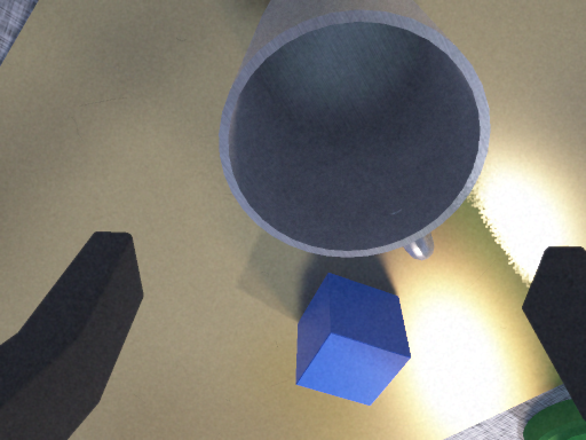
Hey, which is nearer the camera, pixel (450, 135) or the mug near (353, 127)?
Pixel (450, 135).

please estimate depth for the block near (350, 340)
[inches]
About 10.8in.

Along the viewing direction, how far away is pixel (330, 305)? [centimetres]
About 29.0cm.

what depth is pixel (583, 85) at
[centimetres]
About 23.9cm.

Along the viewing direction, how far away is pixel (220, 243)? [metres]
About 0.306m.

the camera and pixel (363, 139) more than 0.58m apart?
No.

